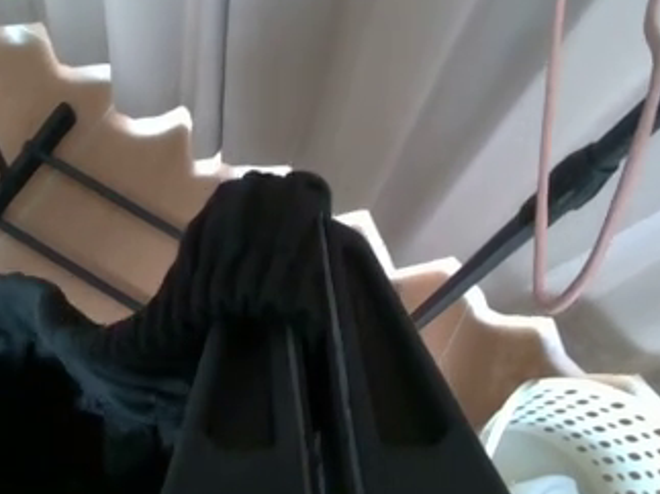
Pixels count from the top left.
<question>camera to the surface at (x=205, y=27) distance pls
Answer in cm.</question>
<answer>The depth is 93.9 centimetres.</answer>
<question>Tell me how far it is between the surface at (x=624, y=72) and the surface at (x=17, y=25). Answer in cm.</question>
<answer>Estimated: 122.0 centimetres.</answer>
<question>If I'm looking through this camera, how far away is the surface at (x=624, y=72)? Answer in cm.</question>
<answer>Somewhere near 77.4 centimetres.</answer>
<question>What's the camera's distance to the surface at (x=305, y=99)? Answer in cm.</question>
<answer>Somewhere near 110.2 centimetres.</answer>
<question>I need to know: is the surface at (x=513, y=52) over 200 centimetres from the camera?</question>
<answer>no</answer>
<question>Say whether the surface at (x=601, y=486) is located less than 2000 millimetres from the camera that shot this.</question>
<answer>yes</answer>
